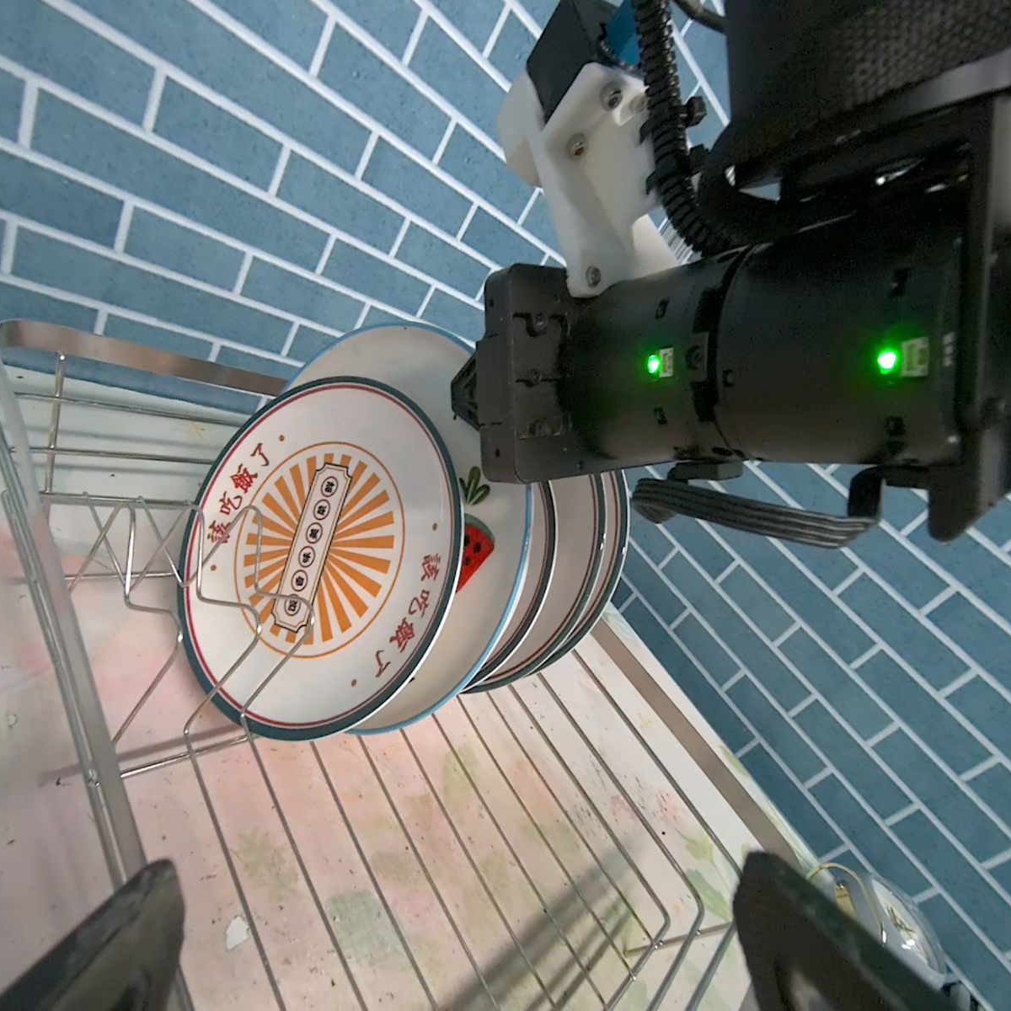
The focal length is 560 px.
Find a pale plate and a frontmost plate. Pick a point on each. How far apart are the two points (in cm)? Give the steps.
Pale plate: pixel (414, 360), depth ≈ 29.4 cm
Frontmost plate: pixel (324, 538), depth ≈ 31.0 cm
Offset in the image plane ≈ 10.0 cm
Depth offset = 31.0 - 29.4 = 1.6 cm
Straight-line distance = √(offset in the image plane² + depth offset²) = √(10.0² + 1.6²) = 10.1 cm
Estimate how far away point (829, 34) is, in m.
0.093
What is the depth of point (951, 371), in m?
0.096
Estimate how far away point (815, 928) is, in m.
0.073
